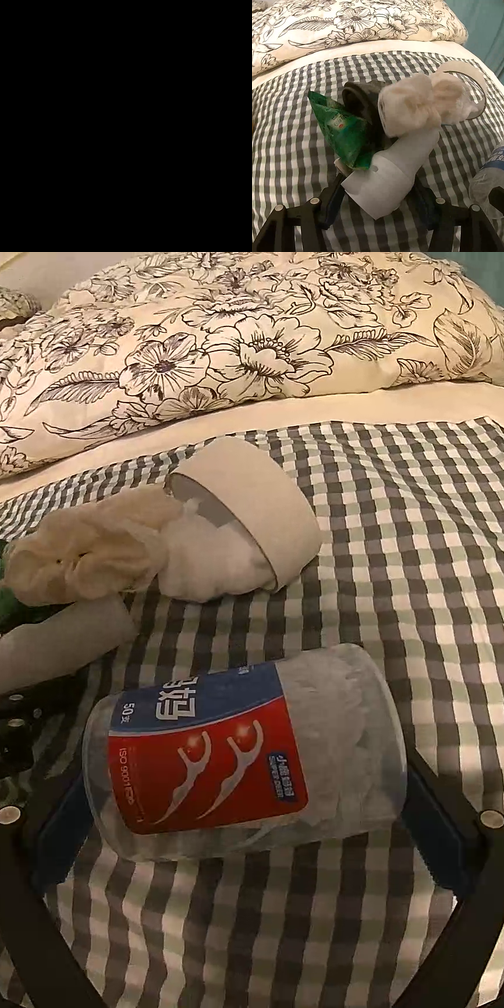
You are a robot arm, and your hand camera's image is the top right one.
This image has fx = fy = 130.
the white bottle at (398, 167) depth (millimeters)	87
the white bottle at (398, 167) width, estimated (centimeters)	3.4
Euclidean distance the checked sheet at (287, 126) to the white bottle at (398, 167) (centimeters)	15.3
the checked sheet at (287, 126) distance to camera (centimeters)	14.4
